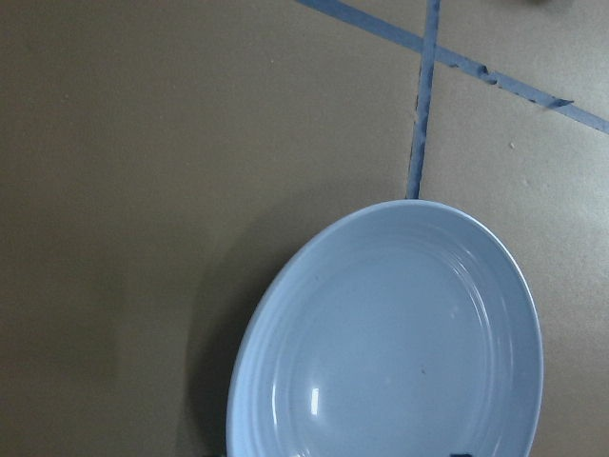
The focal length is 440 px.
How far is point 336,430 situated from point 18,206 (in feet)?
0.594

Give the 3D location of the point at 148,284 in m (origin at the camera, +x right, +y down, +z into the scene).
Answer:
(-0.069, 0.023, 0.195)

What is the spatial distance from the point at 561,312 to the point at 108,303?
30.7cm

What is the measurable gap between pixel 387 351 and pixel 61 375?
162 millimetres

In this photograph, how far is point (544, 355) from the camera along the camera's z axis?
12.49 inches

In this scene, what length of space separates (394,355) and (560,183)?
190 millimetres

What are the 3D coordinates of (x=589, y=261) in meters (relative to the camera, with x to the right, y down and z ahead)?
(0.221, 0.023, 0.342)

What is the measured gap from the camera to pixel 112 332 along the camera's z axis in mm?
188

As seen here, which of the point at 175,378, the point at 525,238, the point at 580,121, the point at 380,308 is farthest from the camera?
the point at 580,121

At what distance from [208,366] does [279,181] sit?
0.095m

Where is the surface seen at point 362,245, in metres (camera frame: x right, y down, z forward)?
(0.030, 0.007, 0.233)

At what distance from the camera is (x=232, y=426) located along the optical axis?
184 mm

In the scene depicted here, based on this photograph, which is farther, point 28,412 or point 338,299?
point 338,299

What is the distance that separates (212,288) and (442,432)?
0.547 ft

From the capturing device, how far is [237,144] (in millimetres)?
215

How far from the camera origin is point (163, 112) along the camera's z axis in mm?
199

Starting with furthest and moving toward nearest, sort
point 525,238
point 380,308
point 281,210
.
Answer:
point 525,238, point 380,308, point 281,210

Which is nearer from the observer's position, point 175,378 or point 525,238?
point 175,378

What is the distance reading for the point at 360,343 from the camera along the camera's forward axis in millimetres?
240

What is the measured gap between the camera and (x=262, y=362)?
204 mm

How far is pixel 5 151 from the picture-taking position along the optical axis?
0.563 feet

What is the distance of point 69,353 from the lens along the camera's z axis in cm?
18.1

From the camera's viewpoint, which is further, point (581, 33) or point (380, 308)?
point (581, 33)
